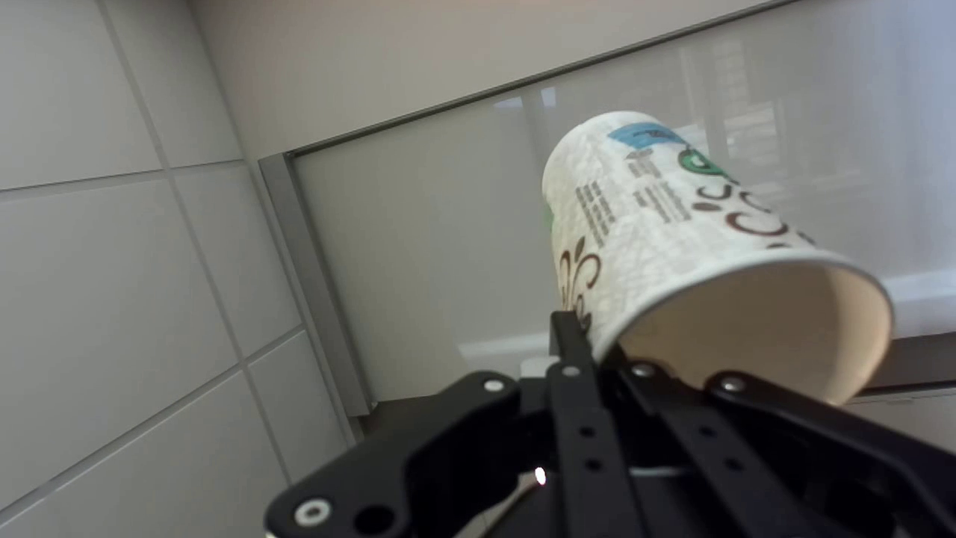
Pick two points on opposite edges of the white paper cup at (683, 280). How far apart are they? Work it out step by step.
Physical size ≈ 12.5 cm
Opposite edges: (542, 177), (847, 400)
Size in pixels = √((847 - 542)² + (400 - 177)²) = 378 px
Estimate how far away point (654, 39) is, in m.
1.267
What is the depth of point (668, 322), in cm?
20.3
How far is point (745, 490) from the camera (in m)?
0.081
